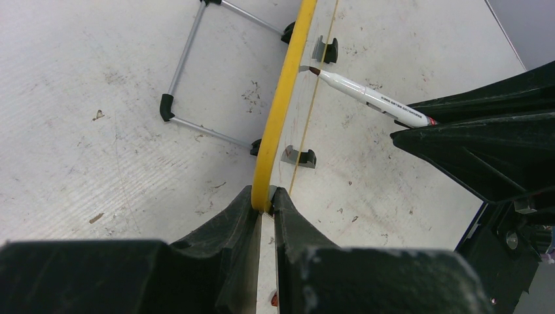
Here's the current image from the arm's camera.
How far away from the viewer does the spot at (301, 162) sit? ~324 mm
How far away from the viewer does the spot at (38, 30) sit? ~244 mm
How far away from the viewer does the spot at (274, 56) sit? ~334 mm
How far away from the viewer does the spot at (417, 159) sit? ~405 mm
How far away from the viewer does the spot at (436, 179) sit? ~416 mm
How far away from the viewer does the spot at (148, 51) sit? ~278 mm
